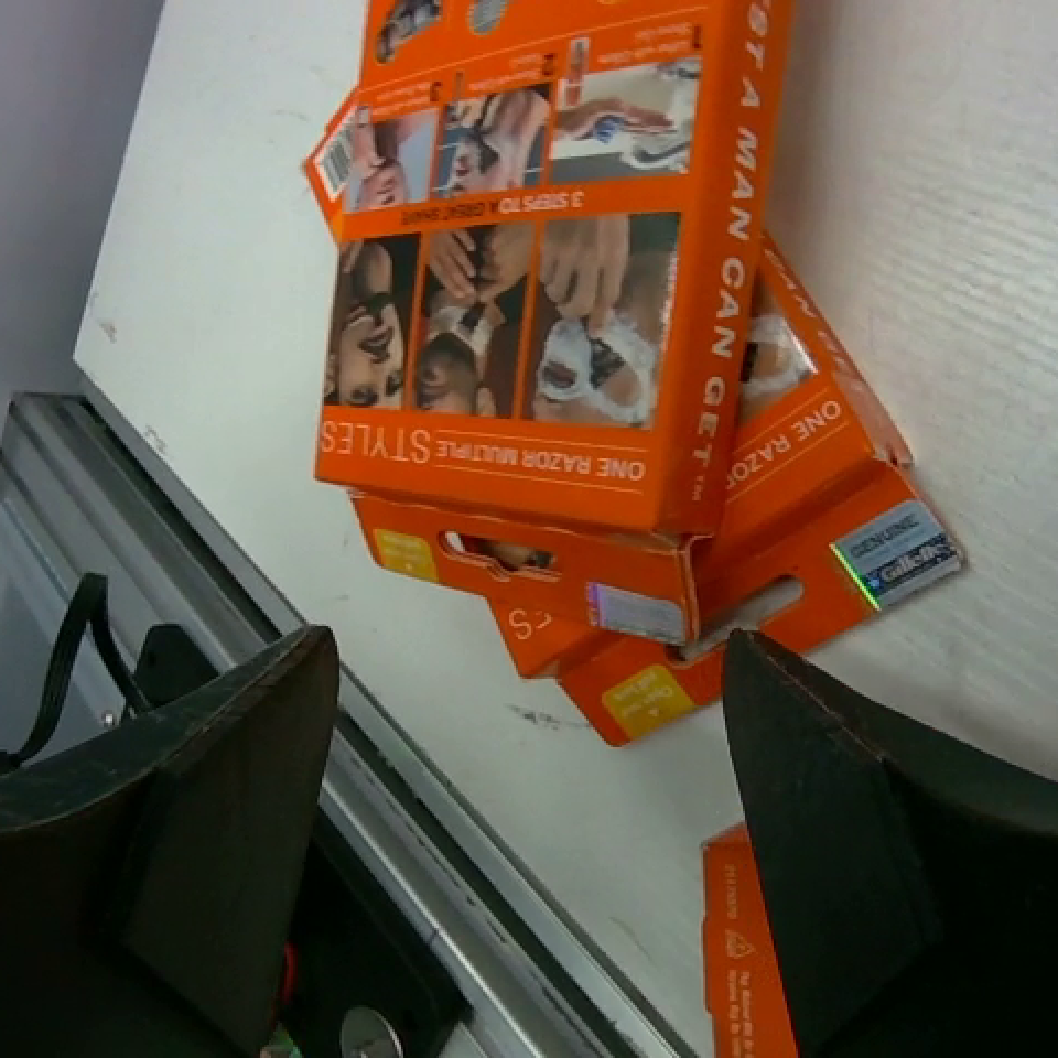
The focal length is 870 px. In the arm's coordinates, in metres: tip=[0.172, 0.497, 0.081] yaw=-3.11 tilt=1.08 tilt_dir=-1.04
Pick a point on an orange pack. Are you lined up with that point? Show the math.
Orange pack: pixel (543, 170)
Where the gripper would land if lowered straight down: (642, 619)
Gap right in the picture: about -0.010 m
Gap up in the picture: about 0.090 m
Picture right, in the arm's axes = (cos(yaw), sin(yaw)) = (cos(-3.11), sin(-3.11)) = (-1.000, -0.032)
Picture up, in the arm's axes = (-sin(yaw), cos(yaw)) = (0.032, -1.000)
Move = gap right * picture right + gap up * picture up = -0.010 * (-1.000, -0.032) + 0.090 * (0.032, -1.000) = (0.013, -0.090) m
New position = tip + move = (0.172, 0.497) + (0.013, -0.090) = (0.185, 0.407) m
Distance to move = sqrt(0.013^2 + (-0.090)^2) = 0.091 m
Lined up (within 0.02 m)? 0.091 >= 0.02, so no
